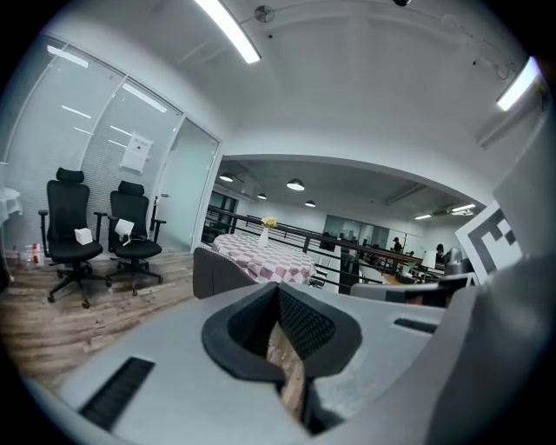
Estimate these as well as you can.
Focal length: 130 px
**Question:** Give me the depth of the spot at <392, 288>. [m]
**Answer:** 0.09

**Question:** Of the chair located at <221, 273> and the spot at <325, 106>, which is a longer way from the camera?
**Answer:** spot at <325, 106>

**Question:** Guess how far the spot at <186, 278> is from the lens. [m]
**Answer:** 1.50

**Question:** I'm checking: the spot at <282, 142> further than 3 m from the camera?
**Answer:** No

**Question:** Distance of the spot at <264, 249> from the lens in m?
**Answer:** 1.25

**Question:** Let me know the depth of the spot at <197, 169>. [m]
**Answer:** 2.18

